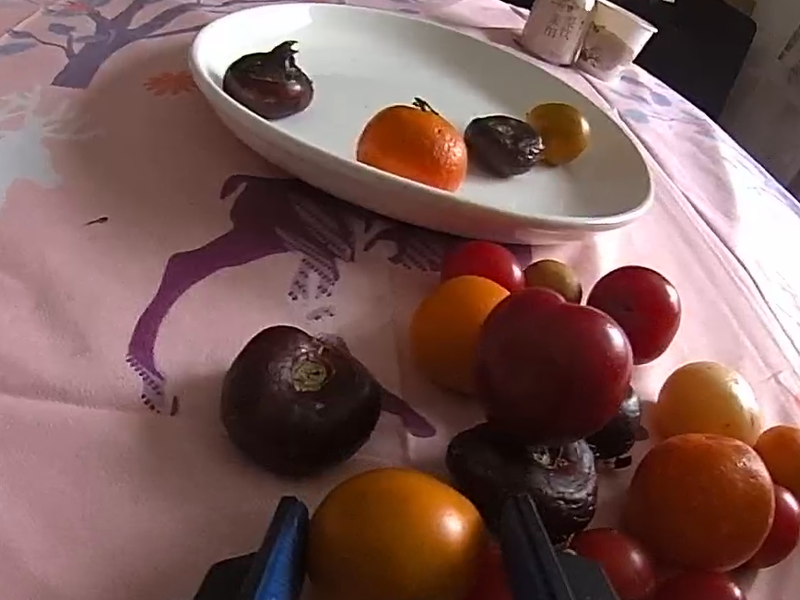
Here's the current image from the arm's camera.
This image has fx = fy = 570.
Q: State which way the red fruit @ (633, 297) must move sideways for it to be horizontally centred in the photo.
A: left
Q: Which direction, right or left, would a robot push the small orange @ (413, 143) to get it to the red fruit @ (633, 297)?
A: right
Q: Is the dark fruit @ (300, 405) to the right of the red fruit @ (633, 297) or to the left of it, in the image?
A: left
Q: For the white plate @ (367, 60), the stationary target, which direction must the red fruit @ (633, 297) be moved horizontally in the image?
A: left
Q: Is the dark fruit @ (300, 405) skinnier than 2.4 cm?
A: no
